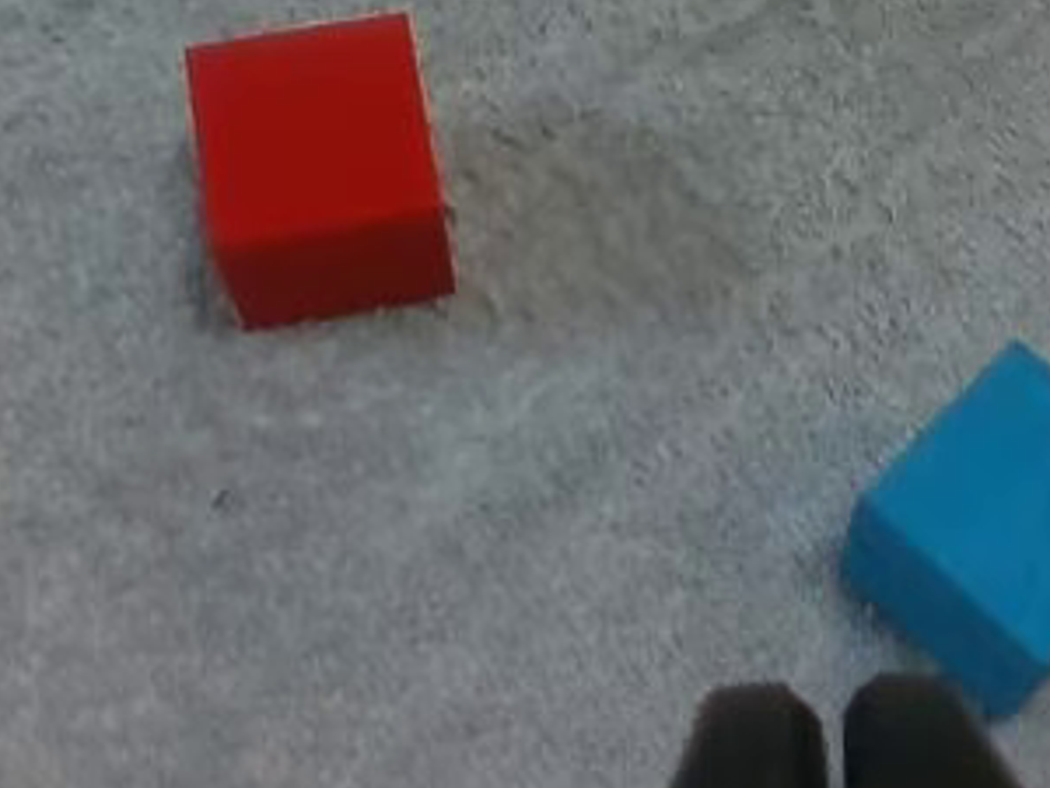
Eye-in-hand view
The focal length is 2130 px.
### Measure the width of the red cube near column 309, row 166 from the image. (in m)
I'd say 0.039 m.

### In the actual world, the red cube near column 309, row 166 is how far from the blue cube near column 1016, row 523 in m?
Approximately 0.132 m.

